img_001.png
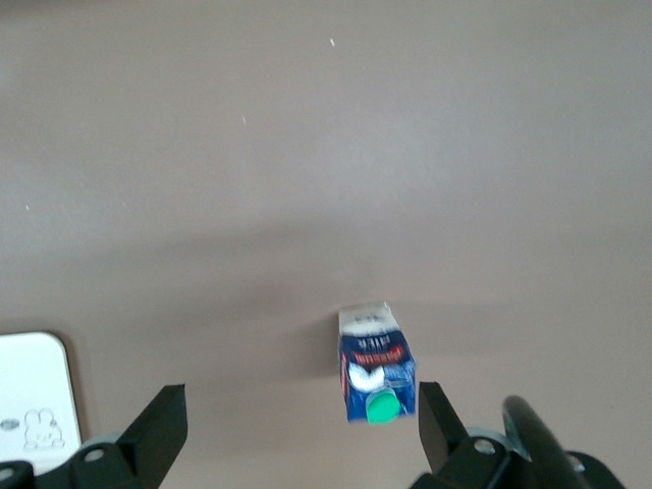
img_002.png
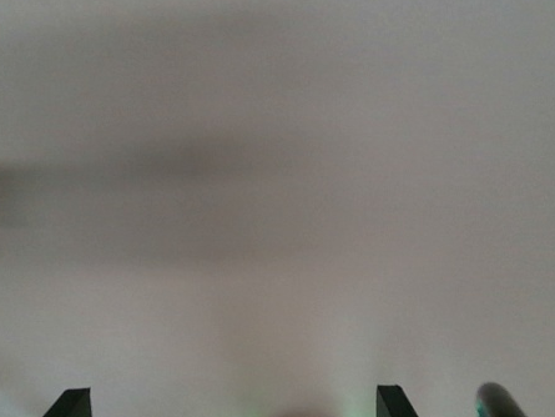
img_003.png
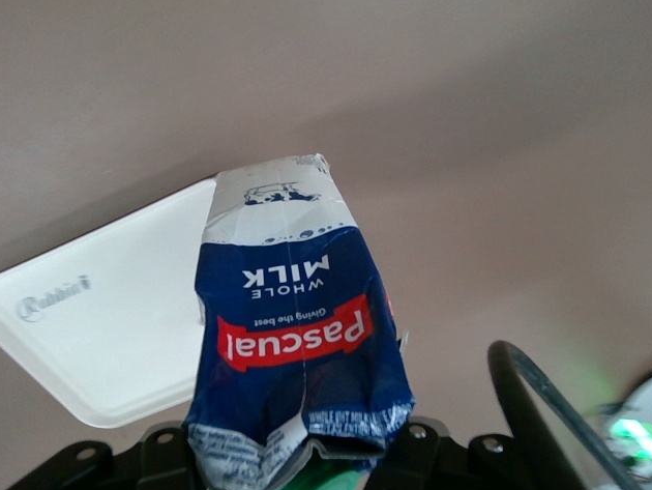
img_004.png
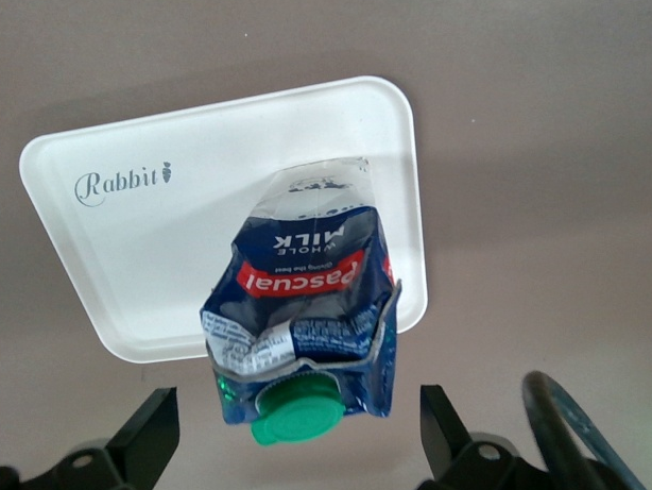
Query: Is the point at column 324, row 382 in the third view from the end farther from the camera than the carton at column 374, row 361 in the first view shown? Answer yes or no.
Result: yes
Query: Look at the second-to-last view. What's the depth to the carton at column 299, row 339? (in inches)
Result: 4.7
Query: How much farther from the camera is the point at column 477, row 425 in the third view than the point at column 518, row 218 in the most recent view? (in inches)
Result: 8.5
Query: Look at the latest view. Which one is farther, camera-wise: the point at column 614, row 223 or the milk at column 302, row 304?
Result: point at column 614, row 223
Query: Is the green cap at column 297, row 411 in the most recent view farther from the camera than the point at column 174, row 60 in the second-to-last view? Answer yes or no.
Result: no
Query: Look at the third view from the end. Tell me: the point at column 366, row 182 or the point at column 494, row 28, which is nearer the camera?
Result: point at column 494, row 28
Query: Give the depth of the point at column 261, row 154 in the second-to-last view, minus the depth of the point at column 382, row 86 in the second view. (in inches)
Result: -4.0
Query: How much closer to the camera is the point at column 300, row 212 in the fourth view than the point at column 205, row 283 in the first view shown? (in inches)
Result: 13.7
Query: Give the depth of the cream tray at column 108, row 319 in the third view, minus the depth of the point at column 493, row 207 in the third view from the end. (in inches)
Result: -3.7
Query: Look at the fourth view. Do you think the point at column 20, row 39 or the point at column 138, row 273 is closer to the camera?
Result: point at column 20, row 39
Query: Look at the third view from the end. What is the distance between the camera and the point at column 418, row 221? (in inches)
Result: 20.7
